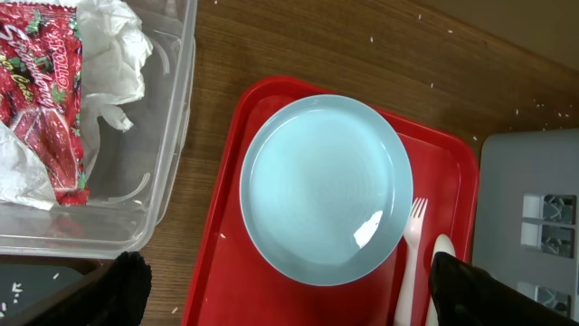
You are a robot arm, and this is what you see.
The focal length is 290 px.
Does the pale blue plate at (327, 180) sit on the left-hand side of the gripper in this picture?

nope

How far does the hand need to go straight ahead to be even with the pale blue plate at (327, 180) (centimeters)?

19.5

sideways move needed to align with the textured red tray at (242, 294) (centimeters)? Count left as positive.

+4.5

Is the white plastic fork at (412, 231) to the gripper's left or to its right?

right

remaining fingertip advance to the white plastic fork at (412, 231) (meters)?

0.192

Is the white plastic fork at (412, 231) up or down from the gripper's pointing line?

down

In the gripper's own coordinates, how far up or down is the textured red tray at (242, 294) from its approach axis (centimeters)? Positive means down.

+16.0

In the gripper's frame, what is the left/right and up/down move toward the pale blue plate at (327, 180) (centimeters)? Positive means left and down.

[-3.9, +7.7]

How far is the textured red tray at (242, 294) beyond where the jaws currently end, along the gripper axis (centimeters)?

12.3

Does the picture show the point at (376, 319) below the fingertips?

yep

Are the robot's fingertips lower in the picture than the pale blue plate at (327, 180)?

yep

